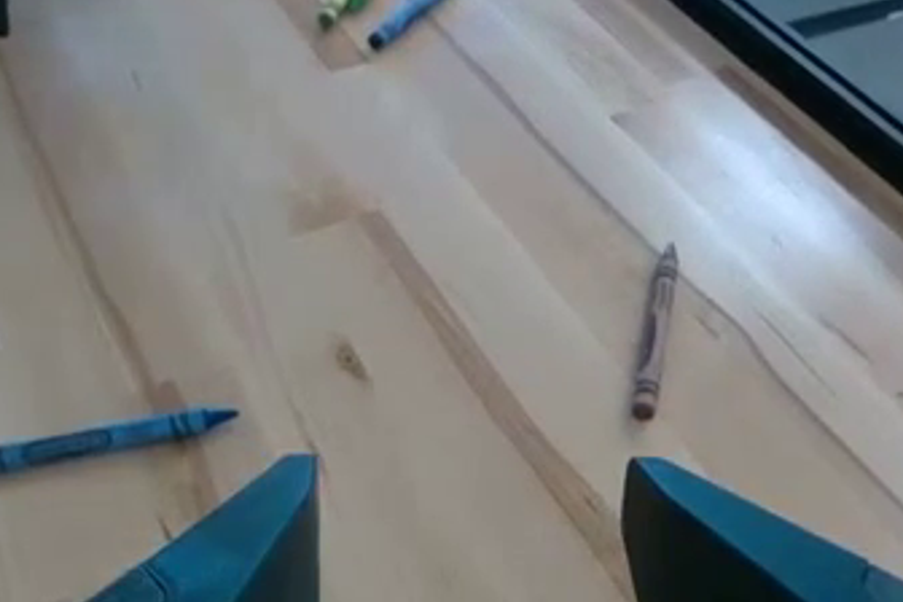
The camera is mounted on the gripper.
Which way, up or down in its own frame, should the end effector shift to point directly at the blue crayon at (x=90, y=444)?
Move down.

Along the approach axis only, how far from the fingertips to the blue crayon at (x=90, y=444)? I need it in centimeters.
Still 16.9 cm.

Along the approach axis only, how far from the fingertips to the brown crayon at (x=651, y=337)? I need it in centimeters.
Still 22.9 cm.

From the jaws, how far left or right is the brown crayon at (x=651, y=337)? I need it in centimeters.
Approximately 8.3 cm right.

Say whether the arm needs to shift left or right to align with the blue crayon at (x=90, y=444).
left

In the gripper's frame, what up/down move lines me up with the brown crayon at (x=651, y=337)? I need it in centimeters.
Shift 5.6 cm down.

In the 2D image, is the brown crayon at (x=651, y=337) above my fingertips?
Yes.

